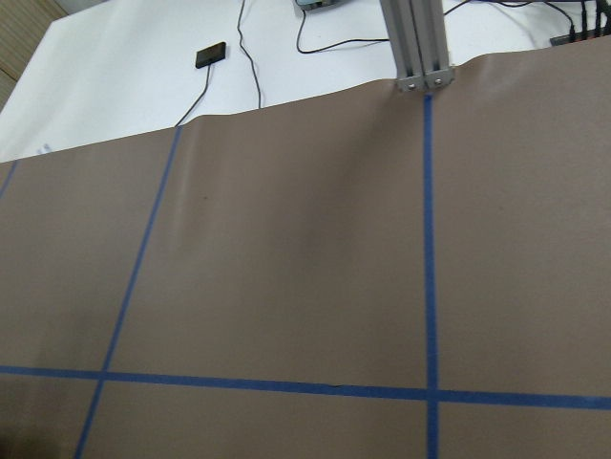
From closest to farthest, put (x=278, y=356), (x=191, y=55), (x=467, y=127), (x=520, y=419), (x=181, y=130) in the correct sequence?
(x=520, y=419)
(x=278, y=356)
(x=467, y=127)
(x=181, y=130)
(x=191, y=55)

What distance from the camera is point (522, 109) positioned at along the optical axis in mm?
501

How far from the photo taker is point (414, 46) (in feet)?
1.682

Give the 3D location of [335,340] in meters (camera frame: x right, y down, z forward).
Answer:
(0.031, 0.117, 0.459)

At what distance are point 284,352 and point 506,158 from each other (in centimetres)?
32.1

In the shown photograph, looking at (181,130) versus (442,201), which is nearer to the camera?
(442,201)

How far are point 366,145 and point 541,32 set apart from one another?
1.185ft

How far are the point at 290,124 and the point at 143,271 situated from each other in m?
0.290

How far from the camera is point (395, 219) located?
497 millimetres

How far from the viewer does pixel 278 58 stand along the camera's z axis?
0.888 metres

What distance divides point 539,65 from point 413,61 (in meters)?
0.147

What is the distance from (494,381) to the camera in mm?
388

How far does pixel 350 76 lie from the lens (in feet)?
2.572

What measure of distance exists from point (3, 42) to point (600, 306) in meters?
2.306

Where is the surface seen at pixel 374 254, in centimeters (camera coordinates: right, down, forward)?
(7.6, 3.0, 48.8)

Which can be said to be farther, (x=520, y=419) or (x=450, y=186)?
(x=450, y=186)

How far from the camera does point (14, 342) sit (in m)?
0.638

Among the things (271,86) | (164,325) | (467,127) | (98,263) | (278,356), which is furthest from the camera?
(271,86)

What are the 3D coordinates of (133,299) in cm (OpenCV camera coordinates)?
(-23.2, 9.6, 59.1)

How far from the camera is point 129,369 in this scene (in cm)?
54.1

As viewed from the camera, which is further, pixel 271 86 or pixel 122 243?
pixel 271 86

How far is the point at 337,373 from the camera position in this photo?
443mm

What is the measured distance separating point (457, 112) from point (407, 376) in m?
0.315
